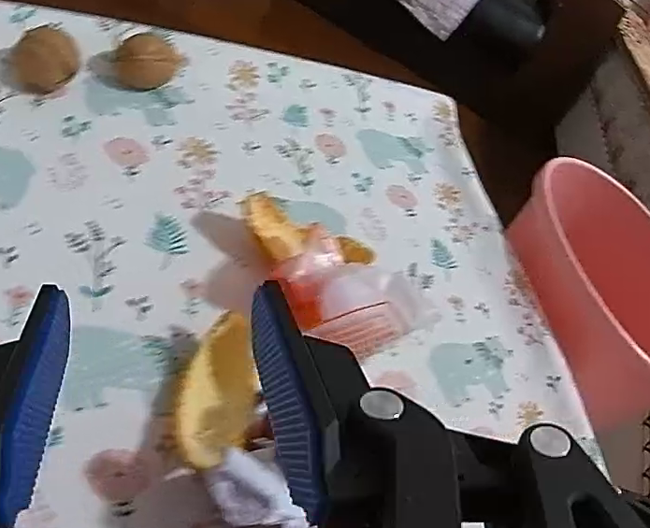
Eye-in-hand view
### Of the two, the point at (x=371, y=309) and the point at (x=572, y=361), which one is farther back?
point at (x=572, y=361)

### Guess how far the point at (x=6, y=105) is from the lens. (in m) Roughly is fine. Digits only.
0.26

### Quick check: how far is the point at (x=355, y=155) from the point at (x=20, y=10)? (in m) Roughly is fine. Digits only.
0.24

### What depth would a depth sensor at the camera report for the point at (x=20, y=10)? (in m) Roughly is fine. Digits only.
0.29

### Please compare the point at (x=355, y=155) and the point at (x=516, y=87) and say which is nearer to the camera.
point at (x=355, y=155)

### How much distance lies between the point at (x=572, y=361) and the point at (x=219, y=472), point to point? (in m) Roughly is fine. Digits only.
0.27

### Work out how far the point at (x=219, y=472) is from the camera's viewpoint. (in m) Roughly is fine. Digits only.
0.18

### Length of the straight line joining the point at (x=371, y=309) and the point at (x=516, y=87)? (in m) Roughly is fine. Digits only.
1.50

